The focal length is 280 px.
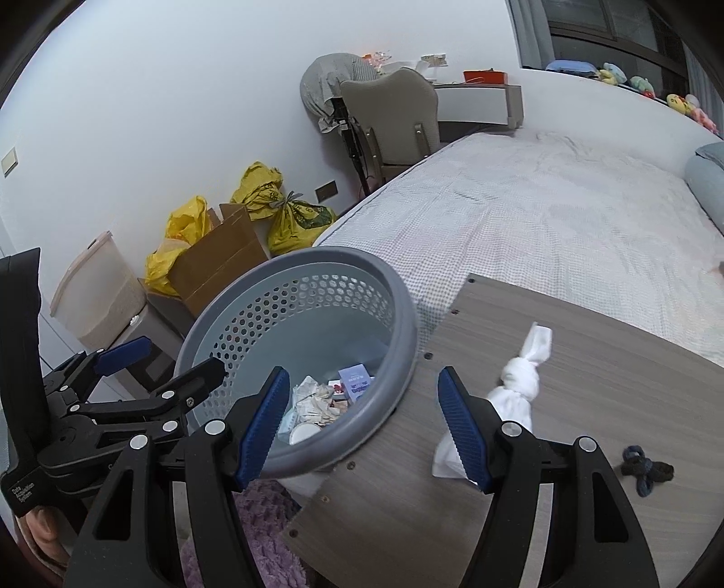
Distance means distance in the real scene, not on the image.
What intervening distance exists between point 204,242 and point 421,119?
3.228 ft

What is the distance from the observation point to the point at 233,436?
0.075m

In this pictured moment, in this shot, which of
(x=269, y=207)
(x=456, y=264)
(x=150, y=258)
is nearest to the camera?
(x=456, y=264)

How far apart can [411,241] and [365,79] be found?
118.3 cm

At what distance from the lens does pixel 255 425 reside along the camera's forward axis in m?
0.082

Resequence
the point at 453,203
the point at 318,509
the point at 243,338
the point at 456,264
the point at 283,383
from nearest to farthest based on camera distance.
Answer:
the point at 283,383 < the point at 318,509 < the point at 243,338 < the point at 456,264 < the point at 453,203

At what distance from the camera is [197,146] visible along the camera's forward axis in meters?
0.920

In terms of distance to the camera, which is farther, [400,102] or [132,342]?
[400,102]

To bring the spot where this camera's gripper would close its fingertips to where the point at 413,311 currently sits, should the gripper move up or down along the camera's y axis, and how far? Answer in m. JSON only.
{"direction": "up", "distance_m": 0.034}

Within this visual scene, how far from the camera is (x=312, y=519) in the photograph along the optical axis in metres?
0.156

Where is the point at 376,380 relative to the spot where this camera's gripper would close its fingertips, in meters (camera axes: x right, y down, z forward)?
(0.008, 0.013, 0.059)

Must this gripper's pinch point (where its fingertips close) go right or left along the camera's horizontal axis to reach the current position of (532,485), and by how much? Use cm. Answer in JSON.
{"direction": "right", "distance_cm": 4.3}

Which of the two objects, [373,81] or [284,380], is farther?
[373,81]

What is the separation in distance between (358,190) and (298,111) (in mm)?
693

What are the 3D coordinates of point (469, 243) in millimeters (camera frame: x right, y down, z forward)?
(197, -123, 484)

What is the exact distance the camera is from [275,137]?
3.920 ft

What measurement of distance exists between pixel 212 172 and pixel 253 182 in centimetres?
20.9

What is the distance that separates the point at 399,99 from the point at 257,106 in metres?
0.704

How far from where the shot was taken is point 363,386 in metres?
0.418

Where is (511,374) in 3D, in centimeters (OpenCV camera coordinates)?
(10.7, 4.8, 17.9)

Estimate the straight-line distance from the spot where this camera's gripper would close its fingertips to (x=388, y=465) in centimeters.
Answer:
9.2

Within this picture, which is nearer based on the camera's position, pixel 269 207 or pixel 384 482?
pixel 384 482

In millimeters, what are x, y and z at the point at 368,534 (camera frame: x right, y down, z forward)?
(3, 152, 143)

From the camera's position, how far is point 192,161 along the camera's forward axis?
3.065 feet

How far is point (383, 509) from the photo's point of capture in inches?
6.09

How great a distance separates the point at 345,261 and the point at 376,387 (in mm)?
175

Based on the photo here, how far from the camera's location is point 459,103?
3.265 feet
